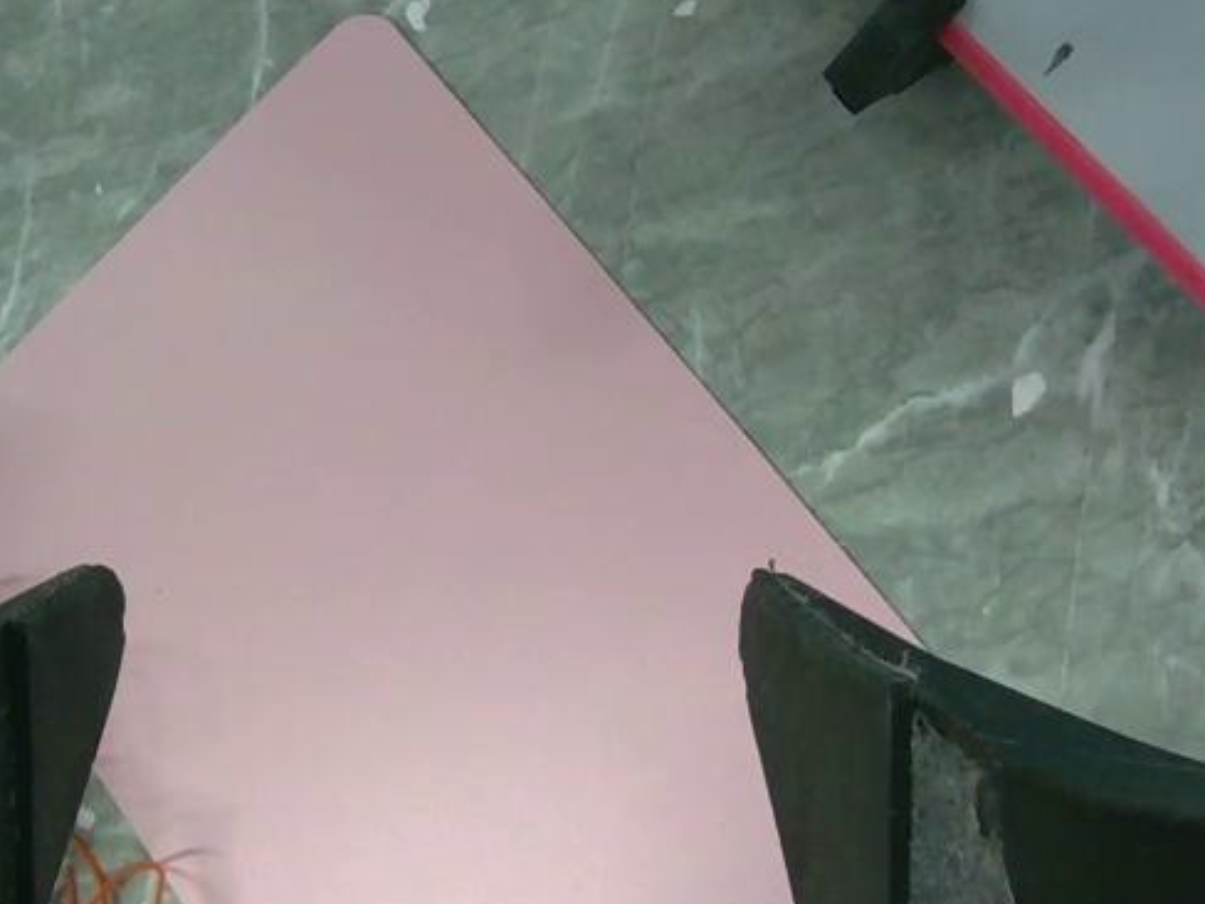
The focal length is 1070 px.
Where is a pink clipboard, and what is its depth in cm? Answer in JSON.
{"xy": [344, 416], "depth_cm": 31.3}
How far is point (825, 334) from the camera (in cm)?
27.6
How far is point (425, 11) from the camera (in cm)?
30.9
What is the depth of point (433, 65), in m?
0.308
